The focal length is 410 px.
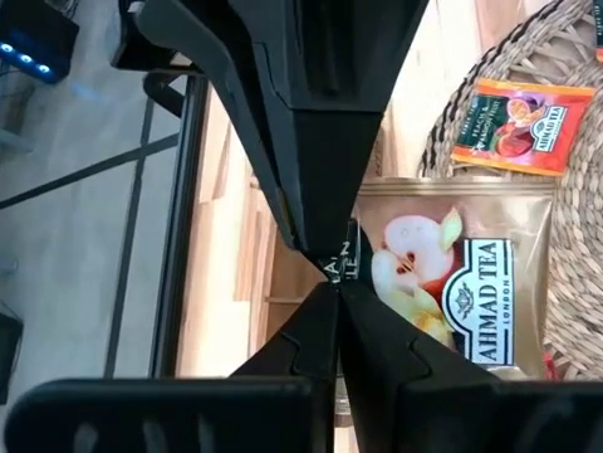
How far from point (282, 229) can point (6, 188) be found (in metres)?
3.40

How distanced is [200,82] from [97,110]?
2255mm

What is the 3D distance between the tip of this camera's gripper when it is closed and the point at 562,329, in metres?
0.20

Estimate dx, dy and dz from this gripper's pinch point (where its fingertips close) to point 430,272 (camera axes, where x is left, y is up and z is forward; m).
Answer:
(-0.027, 0.007, 0.010)

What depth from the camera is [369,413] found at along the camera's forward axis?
0.07m

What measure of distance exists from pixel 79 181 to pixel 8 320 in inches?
32.80

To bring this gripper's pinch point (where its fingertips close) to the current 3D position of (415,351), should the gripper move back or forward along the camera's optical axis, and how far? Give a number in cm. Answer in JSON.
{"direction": "back", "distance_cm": 4.3}

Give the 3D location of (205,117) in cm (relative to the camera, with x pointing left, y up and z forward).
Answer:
(11.9, 13.4, 50.3)

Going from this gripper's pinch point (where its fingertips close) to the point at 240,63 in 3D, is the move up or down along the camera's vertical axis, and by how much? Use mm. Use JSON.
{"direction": "up", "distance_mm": 60}

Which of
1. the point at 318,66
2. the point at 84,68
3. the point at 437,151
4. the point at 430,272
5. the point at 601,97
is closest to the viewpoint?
the point at 318,66

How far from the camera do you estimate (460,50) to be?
33.4 cm

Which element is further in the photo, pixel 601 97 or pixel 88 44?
pixel 88 44

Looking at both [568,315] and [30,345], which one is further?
[30,345]

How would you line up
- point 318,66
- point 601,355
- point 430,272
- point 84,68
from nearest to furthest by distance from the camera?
point 318,66, point 430,272, point 601,355, point 84,68

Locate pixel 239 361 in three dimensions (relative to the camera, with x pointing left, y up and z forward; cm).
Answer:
(5.8, -12.5, 37.4)

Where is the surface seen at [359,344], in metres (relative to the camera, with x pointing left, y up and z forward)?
(-0.011, -0.022, 0.077)

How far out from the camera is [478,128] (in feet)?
0.99

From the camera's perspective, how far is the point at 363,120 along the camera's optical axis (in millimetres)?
94

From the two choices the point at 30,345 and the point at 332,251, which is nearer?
the point at 332,251

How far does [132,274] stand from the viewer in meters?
1.79

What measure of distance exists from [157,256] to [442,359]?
1.78m

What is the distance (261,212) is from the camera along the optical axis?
16.14 inches

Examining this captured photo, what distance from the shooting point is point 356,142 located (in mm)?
95

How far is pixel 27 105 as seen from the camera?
10.034ft

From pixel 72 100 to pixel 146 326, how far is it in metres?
1.81

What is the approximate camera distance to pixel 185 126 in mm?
502

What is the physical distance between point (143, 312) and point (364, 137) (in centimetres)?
175.9
